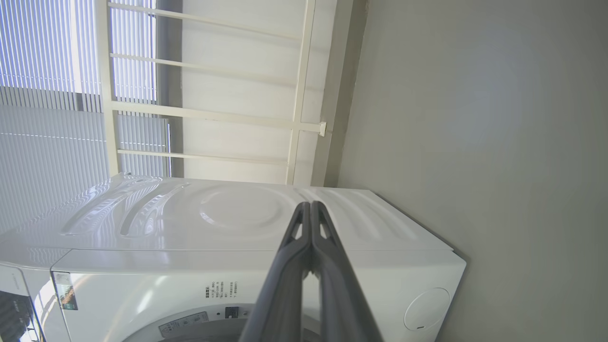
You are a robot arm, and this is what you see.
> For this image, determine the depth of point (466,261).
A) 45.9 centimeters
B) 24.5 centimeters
A) 45.9 centimeters
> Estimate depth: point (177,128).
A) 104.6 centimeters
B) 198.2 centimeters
A) 104.6 centimeters
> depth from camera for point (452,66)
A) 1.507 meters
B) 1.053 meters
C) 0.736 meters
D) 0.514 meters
D) 0.514 meters
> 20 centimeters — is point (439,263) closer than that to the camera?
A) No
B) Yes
A) No
